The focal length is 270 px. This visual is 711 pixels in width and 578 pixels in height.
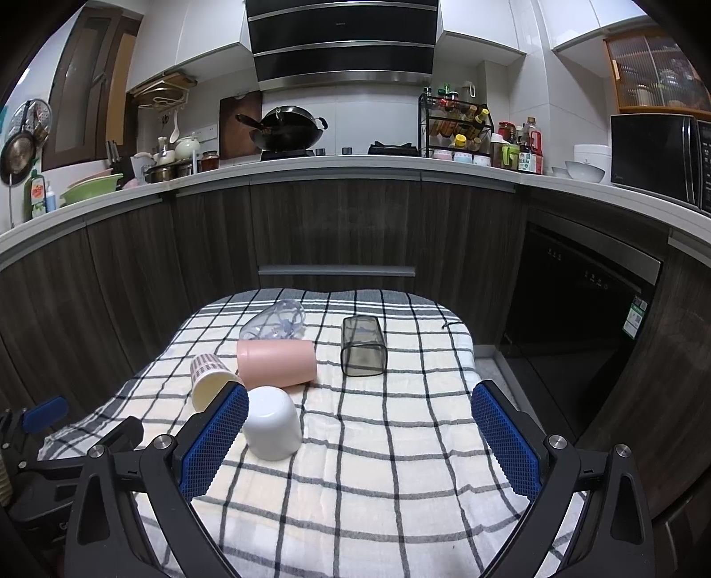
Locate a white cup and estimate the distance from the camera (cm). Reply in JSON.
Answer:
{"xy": [272, 422], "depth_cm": 24.0}

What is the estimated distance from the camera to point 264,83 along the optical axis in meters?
1.008

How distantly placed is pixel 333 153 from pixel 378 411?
4.366 feet

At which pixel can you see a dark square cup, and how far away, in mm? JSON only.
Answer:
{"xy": [362, 346], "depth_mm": 379}

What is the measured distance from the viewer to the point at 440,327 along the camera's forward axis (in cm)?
50.9

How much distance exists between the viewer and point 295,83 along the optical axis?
41.34 inches

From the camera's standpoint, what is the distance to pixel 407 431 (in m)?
0.301

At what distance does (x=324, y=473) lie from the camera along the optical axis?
0.246 meters

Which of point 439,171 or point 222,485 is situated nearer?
point 222,485

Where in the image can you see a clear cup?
(275, 327)

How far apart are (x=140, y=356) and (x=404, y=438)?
95.0cm

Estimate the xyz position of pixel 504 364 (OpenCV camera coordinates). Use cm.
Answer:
(60.9, 24.7, 101.8)

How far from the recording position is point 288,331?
16.92 inches

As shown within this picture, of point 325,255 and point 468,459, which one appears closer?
point 468,459

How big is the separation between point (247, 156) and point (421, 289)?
115.9cm

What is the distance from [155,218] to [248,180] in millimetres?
400

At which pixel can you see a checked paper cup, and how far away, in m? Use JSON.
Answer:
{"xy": [209, 380], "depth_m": 0.280}

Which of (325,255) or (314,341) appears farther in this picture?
(325,255)

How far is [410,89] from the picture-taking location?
1.079m

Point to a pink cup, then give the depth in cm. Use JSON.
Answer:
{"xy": [276, 363], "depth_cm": 33.7}

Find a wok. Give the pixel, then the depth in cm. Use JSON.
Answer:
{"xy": [289, 129], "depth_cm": 88.9}

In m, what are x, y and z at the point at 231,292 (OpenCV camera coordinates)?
(-0.521, -0.054, 1.033)

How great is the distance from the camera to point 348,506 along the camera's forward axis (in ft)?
0.695
